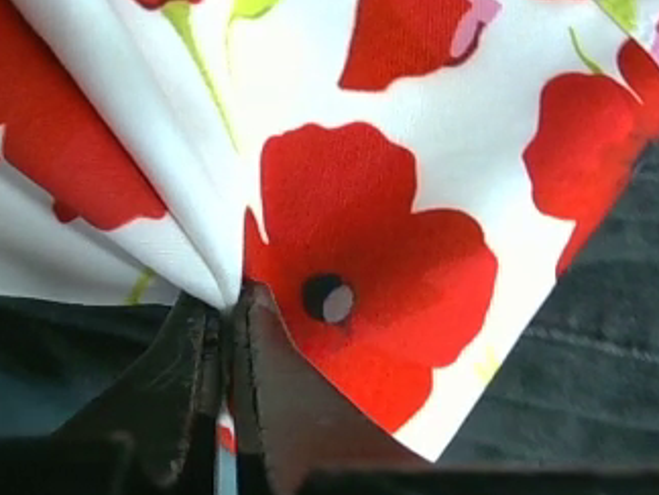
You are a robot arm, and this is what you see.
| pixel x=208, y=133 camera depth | 5 inches |
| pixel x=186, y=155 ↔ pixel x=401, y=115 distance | 2 inches |
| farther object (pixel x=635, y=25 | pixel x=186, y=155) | pixel x=635, y=25 |
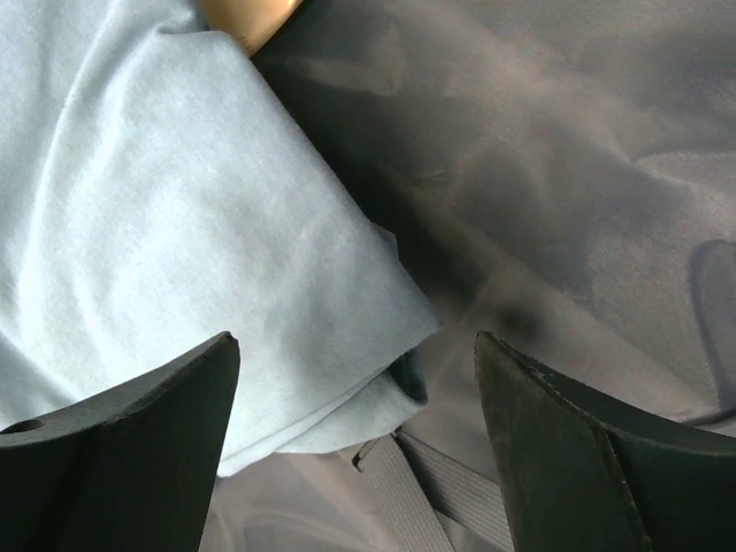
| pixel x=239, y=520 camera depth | 10 inches |
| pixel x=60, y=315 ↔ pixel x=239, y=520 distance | 6 inches |
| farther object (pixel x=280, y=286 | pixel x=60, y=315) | pixel x=60, y=315 |
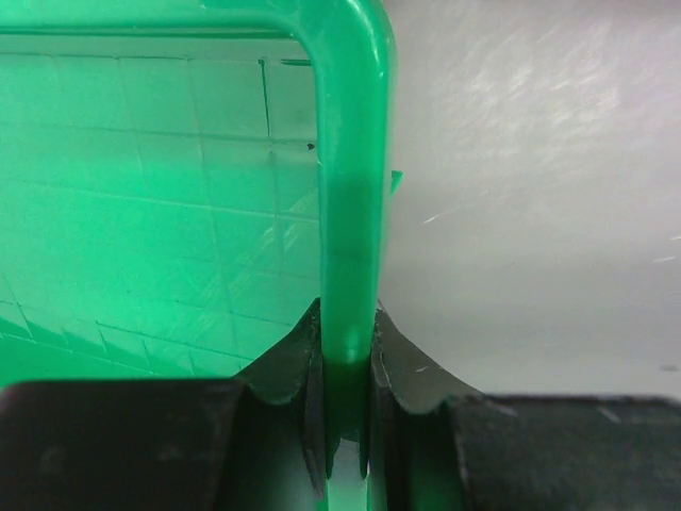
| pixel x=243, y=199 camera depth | 7 inches |
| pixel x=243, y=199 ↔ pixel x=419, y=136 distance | 3 inches |
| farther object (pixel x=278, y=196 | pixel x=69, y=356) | pixel x=69, y=356 |
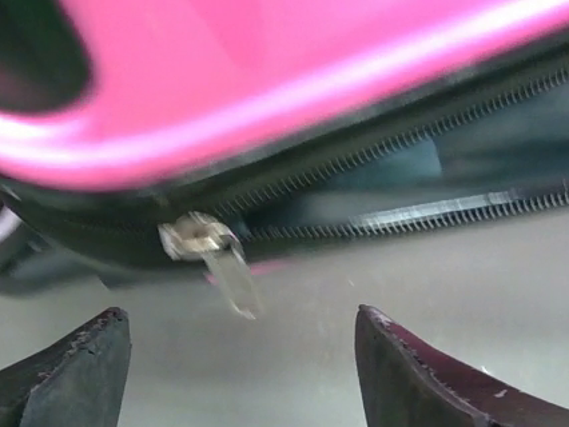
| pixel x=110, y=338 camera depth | 5 inches |
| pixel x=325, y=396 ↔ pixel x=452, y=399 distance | 6 inches |
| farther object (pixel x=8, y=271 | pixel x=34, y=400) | pixel x=8, y=271 |
